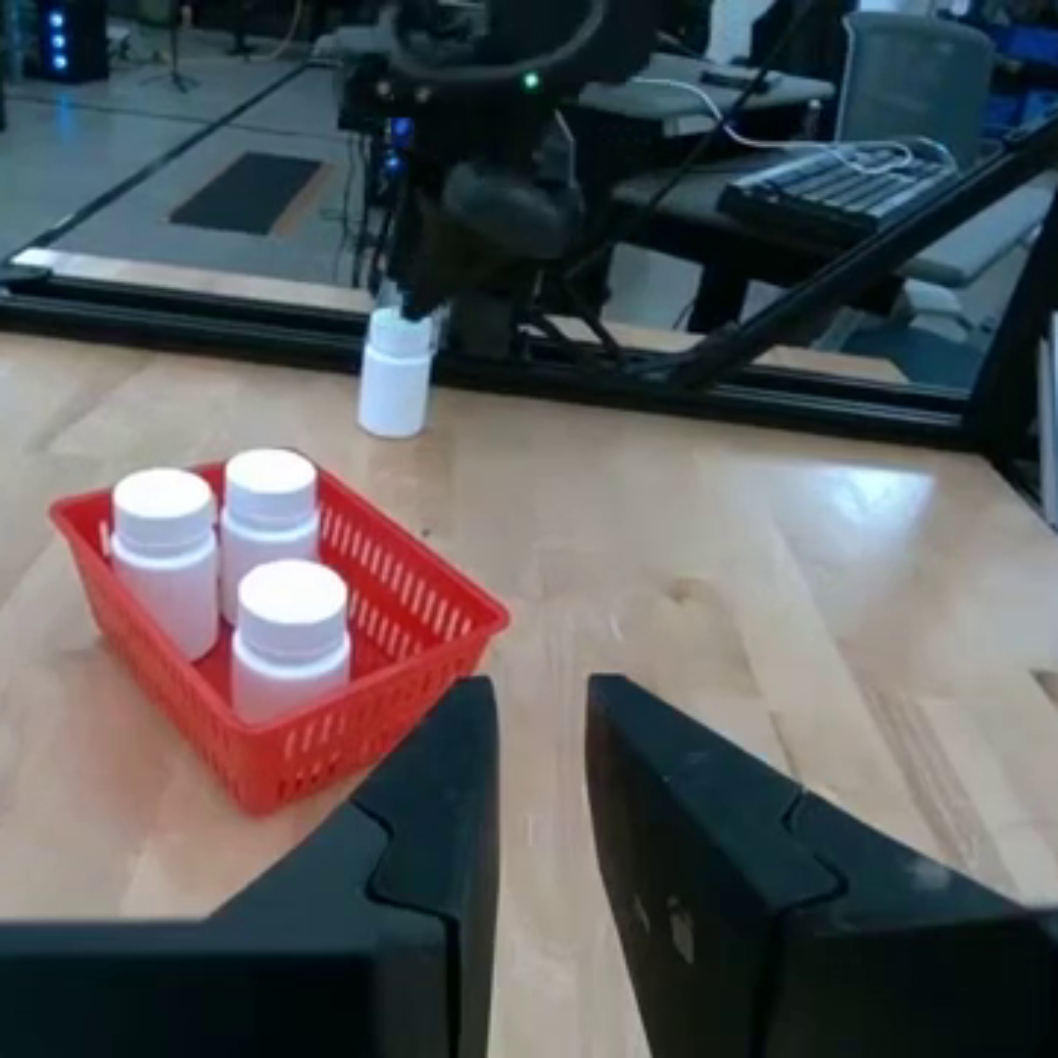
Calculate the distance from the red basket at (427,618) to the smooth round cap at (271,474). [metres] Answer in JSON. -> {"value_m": 0.084}
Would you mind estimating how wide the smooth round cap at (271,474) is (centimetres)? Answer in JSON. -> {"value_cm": 3.4}
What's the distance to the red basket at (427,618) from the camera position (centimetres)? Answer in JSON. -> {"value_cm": 38.0}
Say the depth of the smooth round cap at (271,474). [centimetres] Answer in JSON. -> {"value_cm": 37.6}
